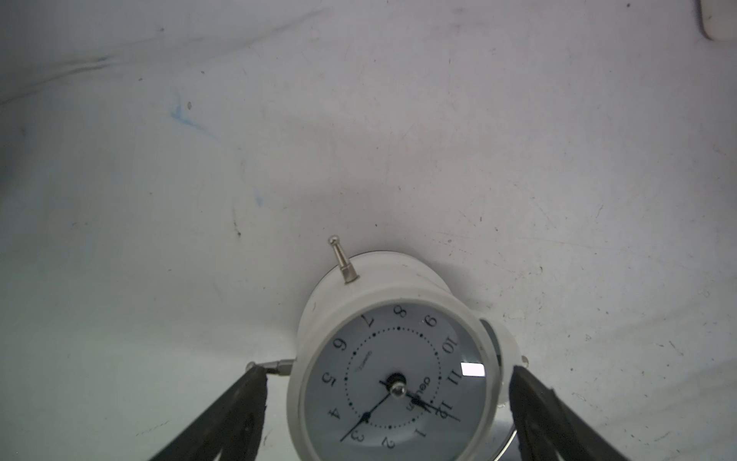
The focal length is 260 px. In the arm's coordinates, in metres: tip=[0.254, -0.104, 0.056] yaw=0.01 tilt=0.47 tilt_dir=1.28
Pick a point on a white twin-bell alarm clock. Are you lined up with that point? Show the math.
White twin-bell alarm clock: pixel (392, 359)
Where the gripper would land: (381, 377)
Error right in the image ≈ 0.004 m
Error up in the image ≈ 0.007 m
Image right, in the arm's axes = (cos(yaw), sin(yaw)) = (cos(0.01), sin(0.01)) = (1.000, 0.010)
Image up, in the arm's axes = (-sin(yaw), cos(yaw)) = (-0.010, 1.000)
Move = error right · image right + error up · image up = 0.004 · (1.000, 0.010) + 0.007 · (-0.010, 1.000) = (0.004, 0.007) m
New position = tip + move = (0.254, -0.104) + (0.004, 0.007) = (0.258, -0.097) m
Distance to move = √(0.004² + 0.007²) = 0.008 m
Lined up (within 0.02 m)? 0.008 < 0.02, so yes
